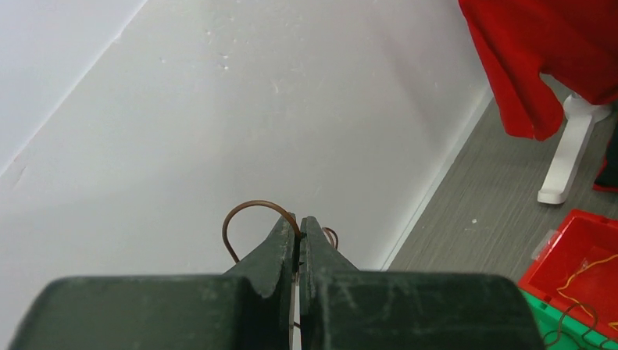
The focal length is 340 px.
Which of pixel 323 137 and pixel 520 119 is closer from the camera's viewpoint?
pixel 520 119

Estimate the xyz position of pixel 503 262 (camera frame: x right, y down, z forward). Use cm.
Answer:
(29.7, 13.3, 51.5)

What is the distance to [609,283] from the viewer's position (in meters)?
0.41

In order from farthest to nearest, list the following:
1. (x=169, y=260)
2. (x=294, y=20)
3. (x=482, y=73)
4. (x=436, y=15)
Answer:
(x=482, y=73)
(x=436, y=15)
(x=294, y=20)
(x=169, y=260)

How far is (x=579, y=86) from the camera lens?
1.571 feet

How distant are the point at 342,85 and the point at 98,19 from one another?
0.36 m

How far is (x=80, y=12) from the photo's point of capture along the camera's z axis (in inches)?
15.39

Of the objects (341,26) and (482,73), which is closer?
(341,26)

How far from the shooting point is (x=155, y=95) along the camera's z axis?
442 mm

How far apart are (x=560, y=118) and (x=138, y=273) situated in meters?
0.61

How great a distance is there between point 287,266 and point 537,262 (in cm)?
43.5

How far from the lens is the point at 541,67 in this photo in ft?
1.41

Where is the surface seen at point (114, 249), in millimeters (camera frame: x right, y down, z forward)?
(-263, 101, 447)

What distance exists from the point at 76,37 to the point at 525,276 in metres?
0.61

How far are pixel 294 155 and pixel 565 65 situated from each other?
386 mm

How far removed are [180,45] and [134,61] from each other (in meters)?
0.06

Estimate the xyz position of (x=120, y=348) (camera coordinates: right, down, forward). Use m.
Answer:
(-0.017, 0.016, 0.030)

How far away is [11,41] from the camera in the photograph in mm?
367

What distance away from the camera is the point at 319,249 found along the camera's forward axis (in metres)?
0.10

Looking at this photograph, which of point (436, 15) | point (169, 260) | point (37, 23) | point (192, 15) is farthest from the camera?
point (436, 15)

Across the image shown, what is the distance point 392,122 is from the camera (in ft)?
2.09

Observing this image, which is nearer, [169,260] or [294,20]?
[169,260]

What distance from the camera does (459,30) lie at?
0.68m
